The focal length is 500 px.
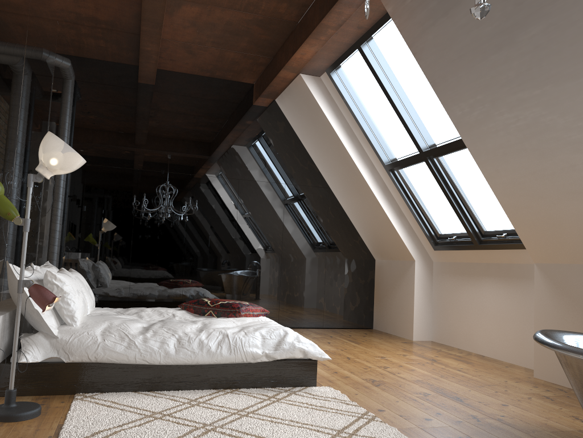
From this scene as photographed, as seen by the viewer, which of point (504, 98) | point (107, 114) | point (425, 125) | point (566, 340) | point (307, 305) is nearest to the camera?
point (566, 340)

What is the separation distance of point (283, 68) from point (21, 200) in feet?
9.87

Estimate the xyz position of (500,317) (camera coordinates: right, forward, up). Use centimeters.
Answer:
(218, 527, -103)

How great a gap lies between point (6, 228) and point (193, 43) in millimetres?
3049

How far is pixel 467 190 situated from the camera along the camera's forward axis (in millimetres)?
5217

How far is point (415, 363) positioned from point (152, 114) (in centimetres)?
445

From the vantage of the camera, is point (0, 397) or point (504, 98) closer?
point (0, 397)

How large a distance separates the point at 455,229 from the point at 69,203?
15.3 ft

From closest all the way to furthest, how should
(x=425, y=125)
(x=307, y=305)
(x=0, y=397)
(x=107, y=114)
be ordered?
(x=0, y=397) < (x=425, y=125) < (x=107, y=114) < (x=307, y=305)

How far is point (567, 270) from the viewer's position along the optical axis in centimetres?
418

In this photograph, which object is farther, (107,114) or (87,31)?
(107,114)

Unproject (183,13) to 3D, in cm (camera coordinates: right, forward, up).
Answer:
(-110, 513, 208)

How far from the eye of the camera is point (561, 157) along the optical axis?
11.9ft

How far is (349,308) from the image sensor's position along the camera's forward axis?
728 centimetres

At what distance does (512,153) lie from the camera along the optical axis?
3.99 meters

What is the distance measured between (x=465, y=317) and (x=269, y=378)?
3.09m

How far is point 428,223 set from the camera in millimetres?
6179

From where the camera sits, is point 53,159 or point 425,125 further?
point 425,125

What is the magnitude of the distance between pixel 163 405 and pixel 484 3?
268 cm

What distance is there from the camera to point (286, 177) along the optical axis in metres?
7.12

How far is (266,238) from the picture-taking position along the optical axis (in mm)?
6974

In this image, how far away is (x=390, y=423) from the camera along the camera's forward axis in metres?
2.93

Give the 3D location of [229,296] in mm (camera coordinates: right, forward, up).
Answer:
(-835, 6762, -1033)
